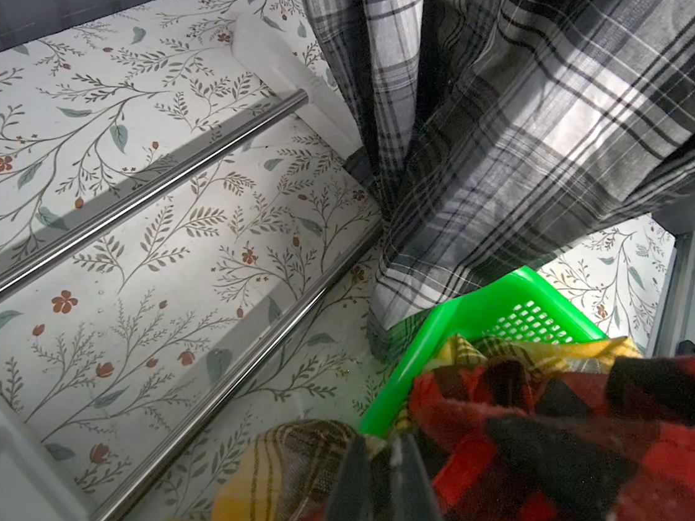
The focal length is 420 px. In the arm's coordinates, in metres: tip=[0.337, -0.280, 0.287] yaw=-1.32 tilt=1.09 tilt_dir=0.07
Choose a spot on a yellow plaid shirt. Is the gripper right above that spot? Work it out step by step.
Yellow plaid shirt: at (272, 467)
Spot straight below the gripper: (281, 489)
Error right in the picture: about -0.005 m
Error up in the picture: about 0.010 m
Picture right, in the arm's axes = (cos(yaw), sin(yaw)) = (cos(-1.32), sin(-1.32)) = (0.248, -0.969)
Picture up, in the arm's axes = (-sin(yaw), cos(yaw)) = (0.969, 0.248)
Move = error right * picture right + error up * picture up = -0.005 * (0.248, -0.969) + 0.010 * (0.969, 0.248) = (0.008, 0.007) m
Target = tip + move = (0.337, -0.280) + (0.008, 0.007) = (0.345, -0.273) m
Distance to move = sqrt(0.008^2 + 0.007^2) = 0.011 m
Lined up (within 0.02 m)? 0.011 < 0.02, so yes
